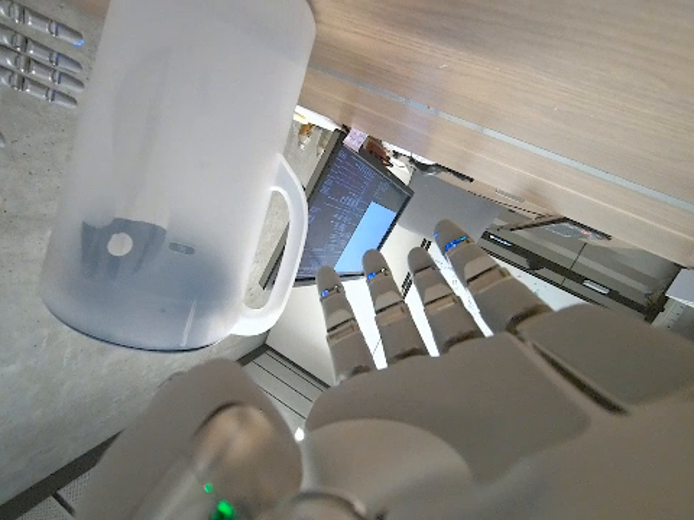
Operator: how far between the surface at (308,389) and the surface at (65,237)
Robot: 2424 millimeters
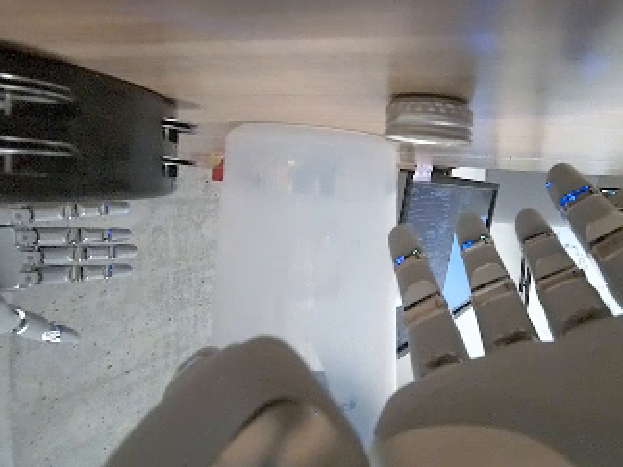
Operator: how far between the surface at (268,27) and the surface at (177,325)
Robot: 1295 millimeters
